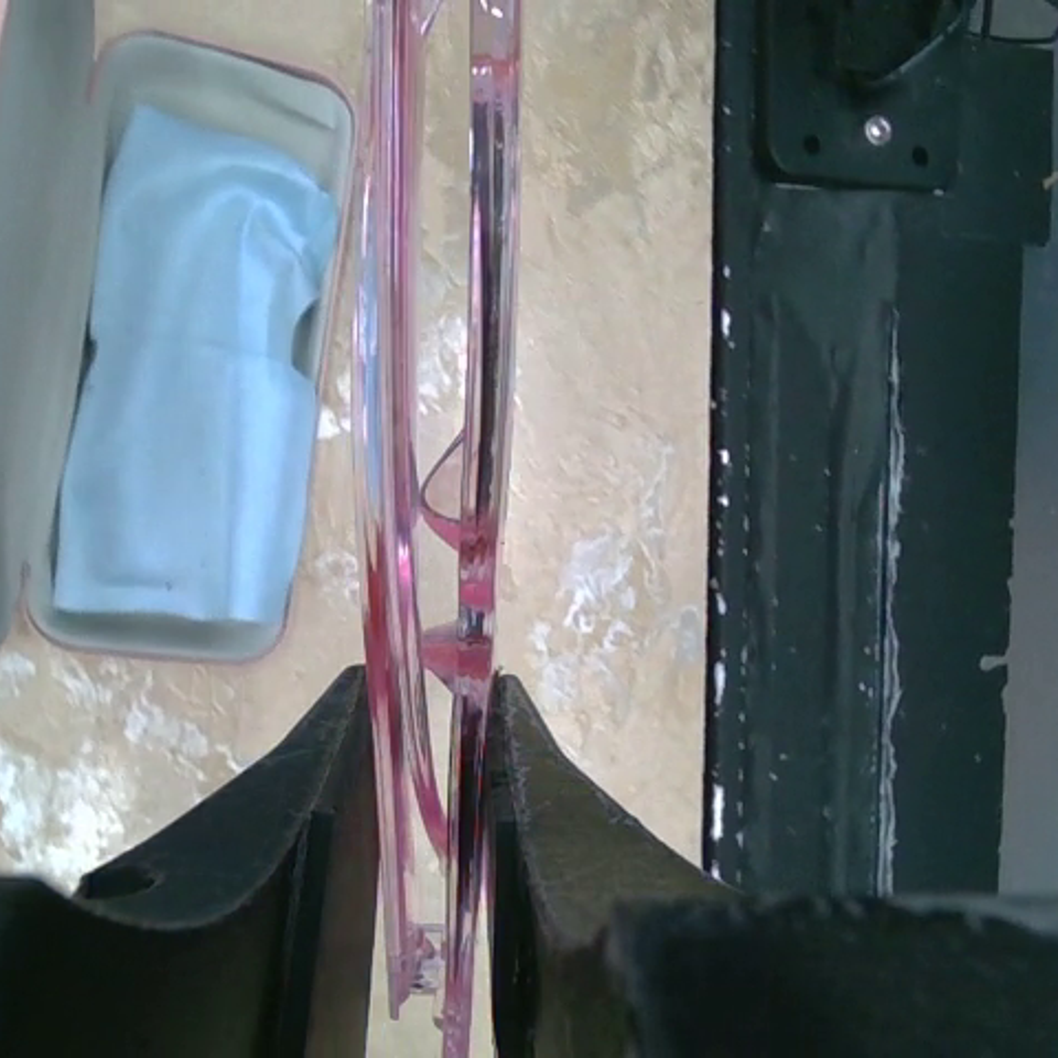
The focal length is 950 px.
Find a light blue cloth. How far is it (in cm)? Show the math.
Pixel: (219, 219)
Edges: (171, 616), (224, 134)
Span in pixels = √((224 - 171)² + (616 - 134)²) = 485 px
Real span ≈ 13.2 cm
Distance from the camera = focal length × real span / span in pixels = 950 × 13.2 / 485 = 25.9 cm
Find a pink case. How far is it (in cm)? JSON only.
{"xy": [18, 109], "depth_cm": 19.1}
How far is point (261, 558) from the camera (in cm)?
26.4
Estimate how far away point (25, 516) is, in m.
0.250
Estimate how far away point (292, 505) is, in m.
0.267
